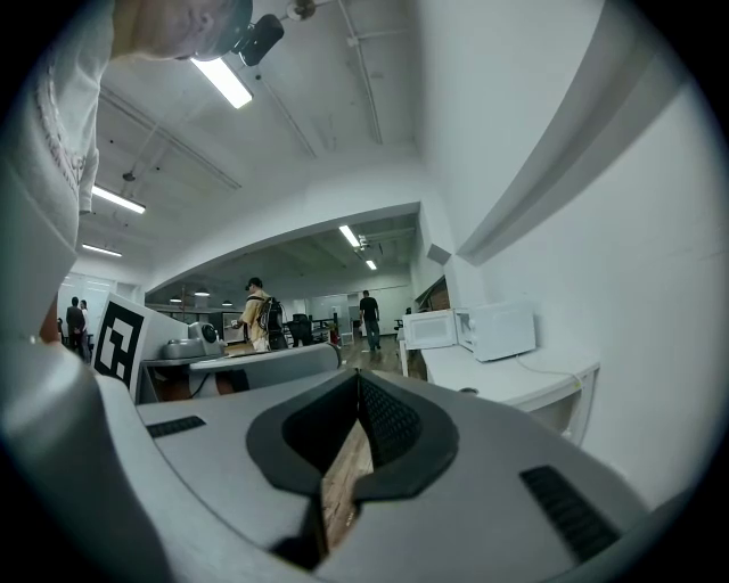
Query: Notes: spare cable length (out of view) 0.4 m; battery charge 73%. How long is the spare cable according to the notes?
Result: The spare cable is 0.4 m long.
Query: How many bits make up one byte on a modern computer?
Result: Eight bits
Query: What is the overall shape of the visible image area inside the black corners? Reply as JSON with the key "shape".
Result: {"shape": "round"}
Query: How far away does pixel (250, 216) sit from the point where this was shot? No need to be exact.
Result: 2.3 meters
Query: What's the distance to the microwave seen at (500, 330) from the camera position? No need to be exact.
Result: 0.6 meters
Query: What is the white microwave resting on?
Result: A white table
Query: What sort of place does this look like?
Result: An open indoor office or workshop
